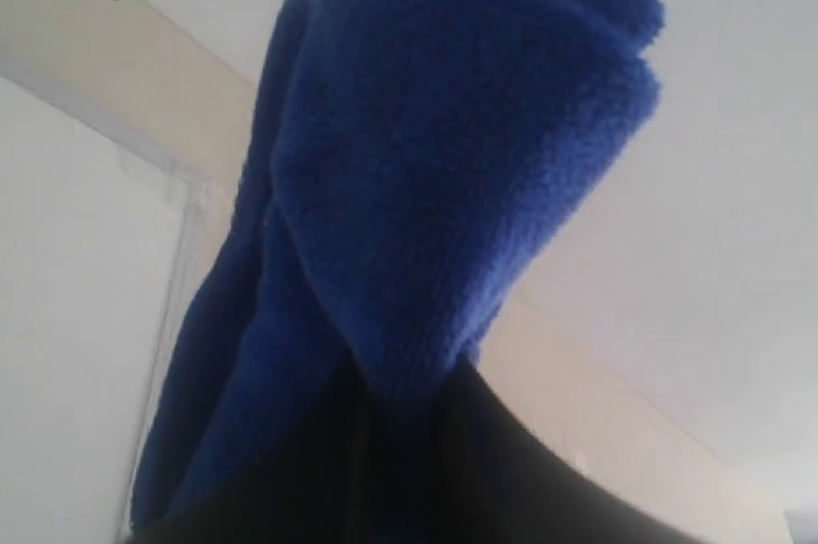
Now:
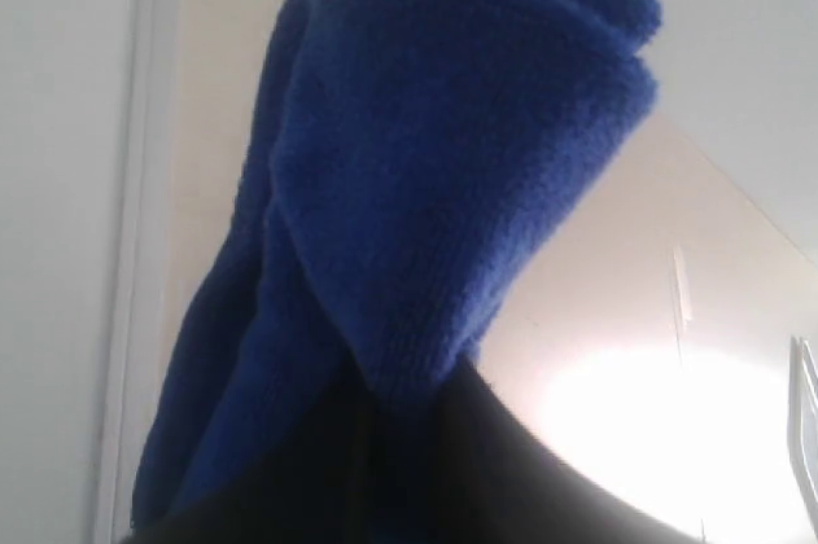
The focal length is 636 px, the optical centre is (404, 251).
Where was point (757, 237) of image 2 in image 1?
[667, 445]
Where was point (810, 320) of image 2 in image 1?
[733, 528]
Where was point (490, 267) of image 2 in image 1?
moved
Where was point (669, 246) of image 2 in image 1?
[570, 449]
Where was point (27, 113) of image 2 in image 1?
[101, 350]
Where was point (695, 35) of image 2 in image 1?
[575, 281]
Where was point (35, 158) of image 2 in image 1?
[101, 377]
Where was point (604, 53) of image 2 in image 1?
moved
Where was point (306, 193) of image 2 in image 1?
moved
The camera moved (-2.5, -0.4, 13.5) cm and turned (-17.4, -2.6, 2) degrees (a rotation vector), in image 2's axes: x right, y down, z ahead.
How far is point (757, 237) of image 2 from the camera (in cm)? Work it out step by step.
Match in image 1: (667, 445)
Lens distortion: small
Corrected for the turn = (667, 445) rotated by (17.4, 2.6, -2) degrees = (693, 238)
Disparity in x = 693 - 757 = -64 px
Pixels from centre = 693 - 404 = 289 px
Depth = (focal length * move right - pixels from centre * move ahead) / disparity = (636 * (-2.5) - 289 * 13.5) / (-64) = (-1590 - 3901.5) / (-64) = -5491.5 / (-64) = 85.8 cm
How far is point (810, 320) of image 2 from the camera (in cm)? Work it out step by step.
Match in image 1: (733, 528)
Lens distortion: small
Corrected for the turn = (733, 528) rotated by (17.4, 2.6, -2) degrees = (749, 312)
Disparity in x = 749 - 810 = -61 px
Pixels from centre = 749 - 404 = 345 px
Depth = (focal length * move right - pixels from centre * move ahead) / disparity = (636 * (-2.5) - 345 * 13.5) / (-61) = (-1590 - 4657.5) / (-61) = -6247.5 / (-61) = 102.4 cm
